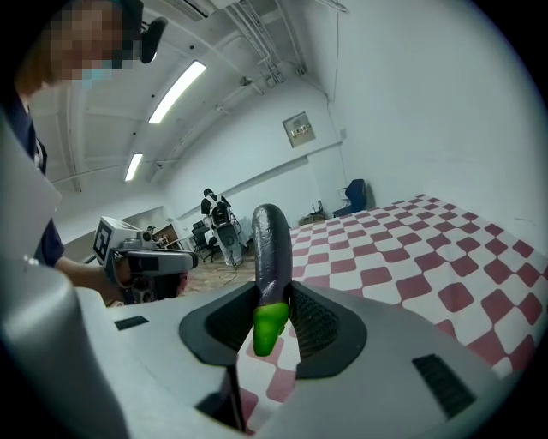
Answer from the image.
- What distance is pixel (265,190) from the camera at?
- 276.6 cm
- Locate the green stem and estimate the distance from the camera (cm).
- (271,327), 7.6 cm
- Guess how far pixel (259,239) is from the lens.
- 10.9 cm
